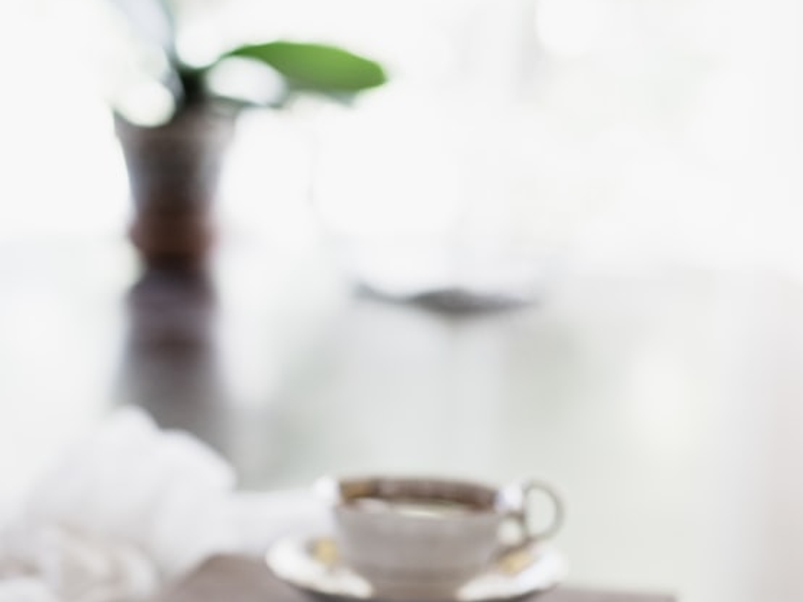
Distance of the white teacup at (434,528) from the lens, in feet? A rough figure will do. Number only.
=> 4
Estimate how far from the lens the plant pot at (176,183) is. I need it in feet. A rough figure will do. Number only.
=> 8
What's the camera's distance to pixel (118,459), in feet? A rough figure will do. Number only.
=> 5
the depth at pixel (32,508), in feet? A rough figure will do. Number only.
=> 4
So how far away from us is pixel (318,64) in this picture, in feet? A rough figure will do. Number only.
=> 8
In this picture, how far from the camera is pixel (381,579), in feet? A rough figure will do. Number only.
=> 4
